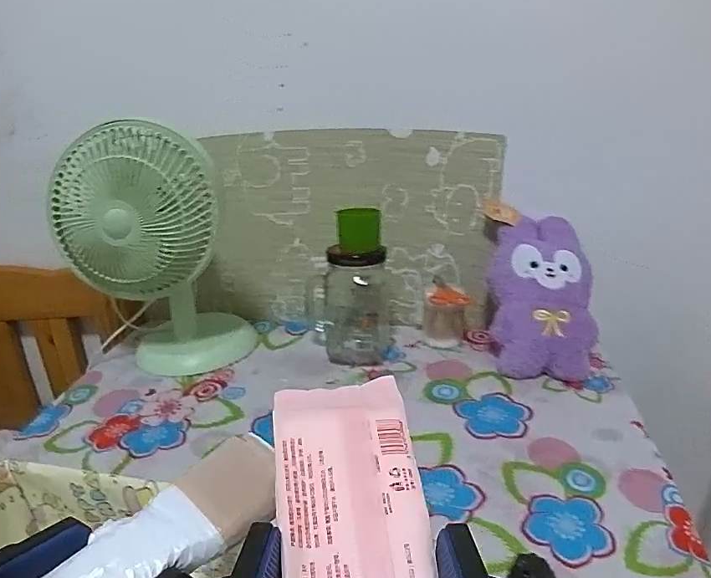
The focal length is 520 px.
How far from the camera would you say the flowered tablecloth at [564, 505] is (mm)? roughly 380 mm
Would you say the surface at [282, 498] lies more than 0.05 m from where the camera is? yes
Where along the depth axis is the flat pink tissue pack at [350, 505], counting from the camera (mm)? roughly 118 mm
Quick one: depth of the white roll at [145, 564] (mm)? roughly 119 mm
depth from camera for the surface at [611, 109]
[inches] roughly 24.4 in
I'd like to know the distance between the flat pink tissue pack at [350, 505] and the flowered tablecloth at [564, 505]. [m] roughly 0.340 m
